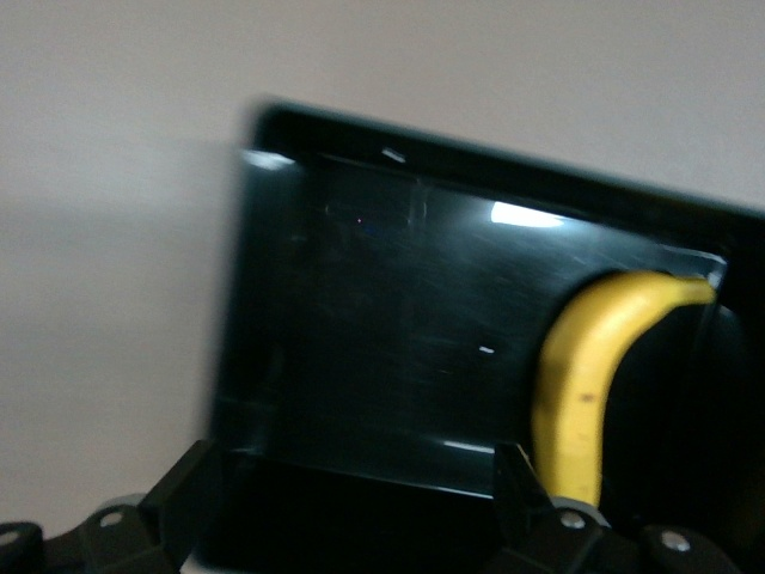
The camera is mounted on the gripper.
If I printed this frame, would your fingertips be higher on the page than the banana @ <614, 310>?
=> no
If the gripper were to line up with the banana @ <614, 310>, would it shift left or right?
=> right
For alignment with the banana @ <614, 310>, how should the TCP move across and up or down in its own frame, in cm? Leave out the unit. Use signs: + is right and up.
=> [15.5, 3.9]
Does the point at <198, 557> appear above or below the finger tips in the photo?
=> below
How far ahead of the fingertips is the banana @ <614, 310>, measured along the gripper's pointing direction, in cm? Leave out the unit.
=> 13.3
